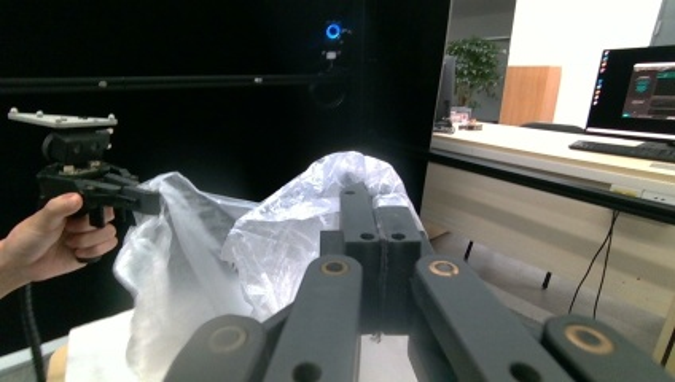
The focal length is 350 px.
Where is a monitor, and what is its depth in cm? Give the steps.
Pixel: (634, 85)
Opposite edges: (630, 48), (630, 131)
Size in the image = 131 - 48 = 83 px
True size ≈ 35.3 cm
Distance from the camera = focal length · true size / size in the image = 350 · 35.3 / 83 = 148.9 cm
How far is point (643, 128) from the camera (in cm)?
149.0
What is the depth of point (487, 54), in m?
4.26
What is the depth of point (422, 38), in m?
1.39
